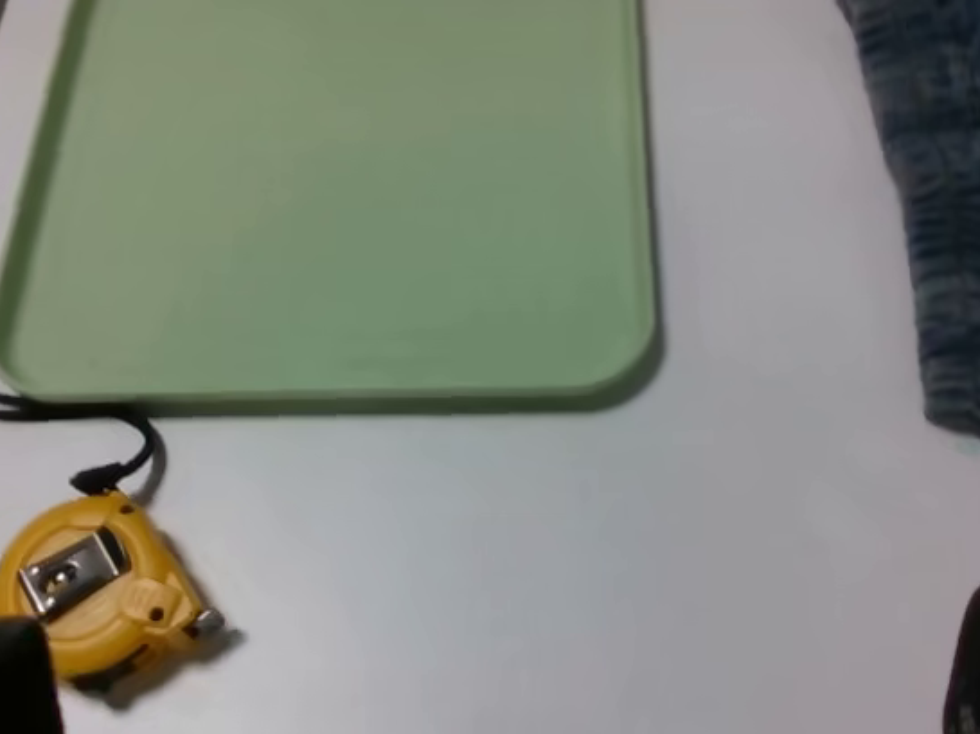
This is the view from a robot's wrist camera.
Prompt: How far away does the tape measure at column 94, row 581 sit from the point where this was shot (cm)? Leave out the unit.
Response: 37.0

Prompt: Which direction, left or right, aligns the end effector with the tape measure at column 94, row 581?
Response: left

